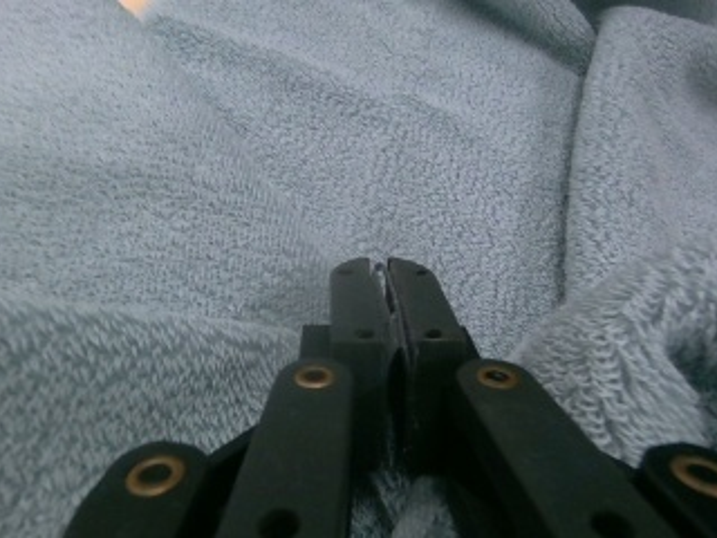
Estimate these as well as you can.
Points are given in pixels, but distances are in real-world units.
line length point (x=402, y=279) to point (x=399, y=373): 0.021 m.
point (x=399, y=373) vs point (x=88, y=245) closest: Point (x=399, y=373).
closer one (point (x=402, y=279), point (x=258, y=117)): Point (x=402, y=279).
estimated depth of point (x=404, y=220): 0.168 m.
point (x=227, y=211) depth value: 0.134 m.
